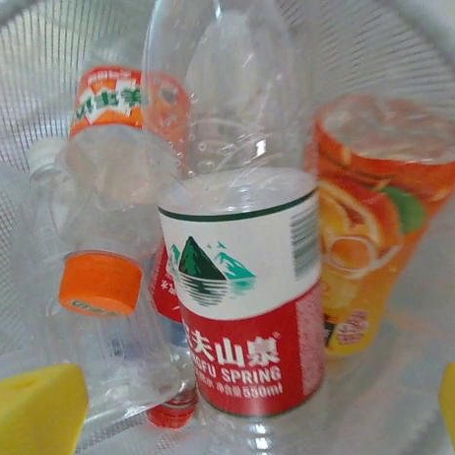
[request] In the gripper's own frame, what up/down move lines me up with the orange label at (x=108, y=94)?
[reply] 5.5 cm up
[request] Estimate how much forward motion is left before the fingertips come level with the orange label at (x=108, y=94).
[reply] 11.4 cm
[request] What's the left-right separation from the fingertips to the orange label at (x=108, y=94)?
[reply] 6.8 cm left
